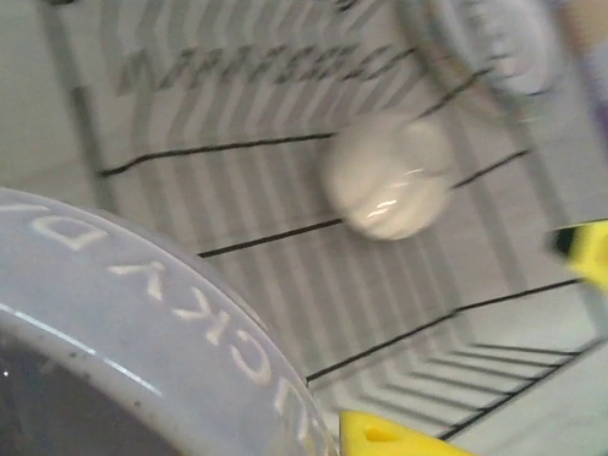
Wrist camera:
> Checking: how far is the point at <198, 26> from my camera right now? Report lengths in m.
0.434
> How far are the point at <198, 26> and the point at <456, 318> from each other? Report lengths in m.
0.358
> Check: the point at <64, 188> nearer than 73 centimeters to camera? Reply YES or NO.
YES
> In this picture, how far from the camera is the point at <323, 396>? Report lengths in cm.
37.3
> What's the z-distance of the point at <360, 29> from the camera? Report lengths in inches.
20.5
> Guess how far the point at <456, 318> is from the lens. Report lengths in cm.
45.5
